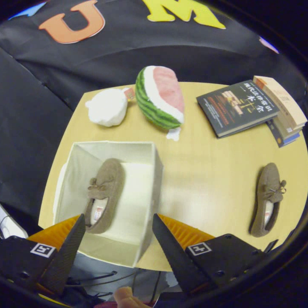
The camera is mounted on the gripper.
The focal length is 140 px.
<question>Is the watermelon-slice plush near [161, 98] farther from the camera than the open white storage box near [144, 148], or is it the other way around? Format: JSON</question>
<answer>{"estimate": "watermelon-slice plush"}</answer>
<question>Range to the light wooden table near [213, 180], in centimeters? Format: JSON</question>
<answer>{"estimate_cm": 35.7}</answer>
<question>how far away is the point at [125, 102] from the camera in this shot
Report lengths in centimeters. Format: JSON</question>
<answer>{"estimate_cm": 44.3}</answer>
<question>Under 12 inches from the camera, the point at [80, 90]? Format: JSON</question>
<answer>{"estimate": false}</answer>
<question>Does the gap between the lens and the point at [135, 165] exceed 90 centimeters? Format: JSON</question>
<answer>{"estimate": false}</answer>
